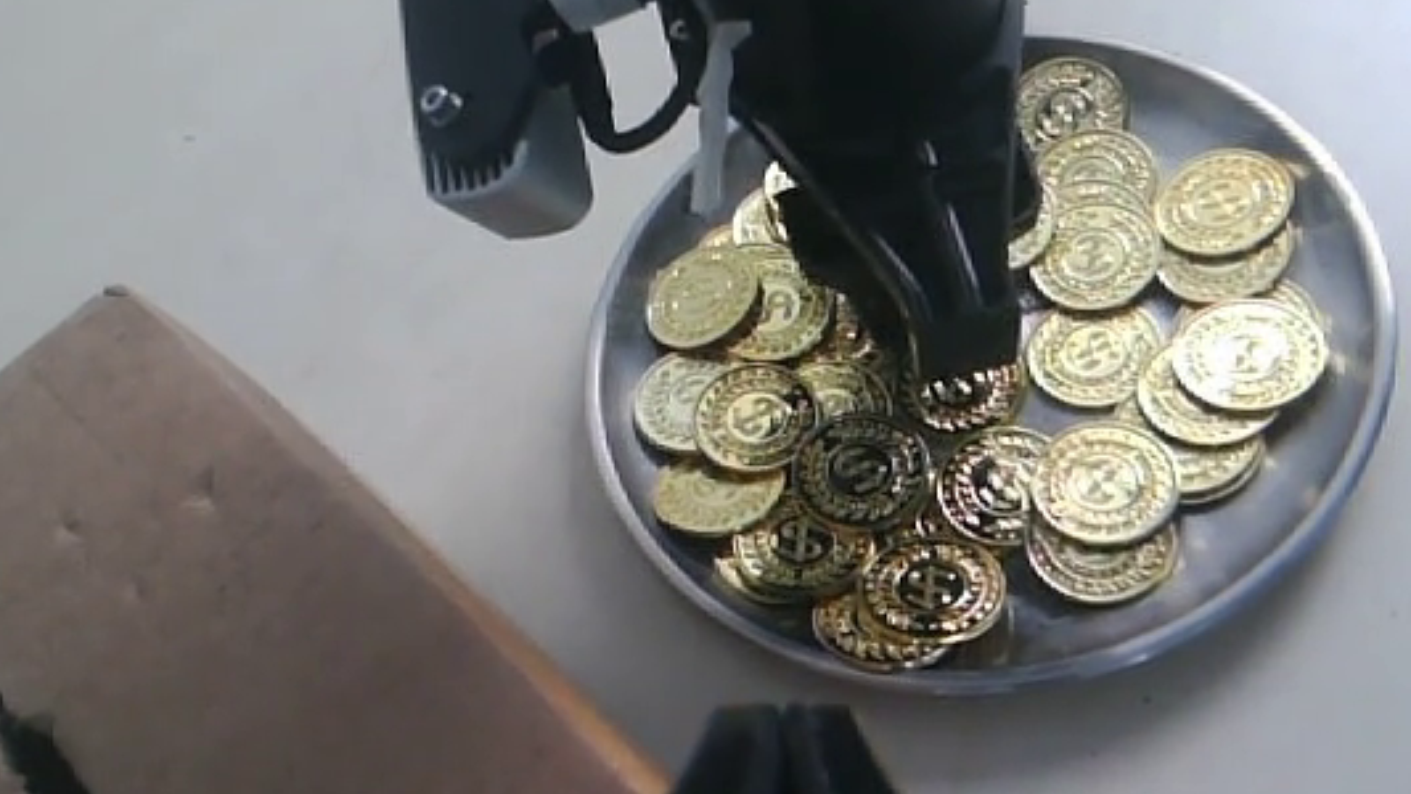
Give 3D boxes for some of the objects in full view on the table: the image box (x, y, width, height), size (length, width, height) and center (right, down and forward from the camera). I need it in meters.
- round metal tray: [588, 40, 810, 656]; [0.200, 0.178, 0.016]; [0.069, -0.008, 0.329] m

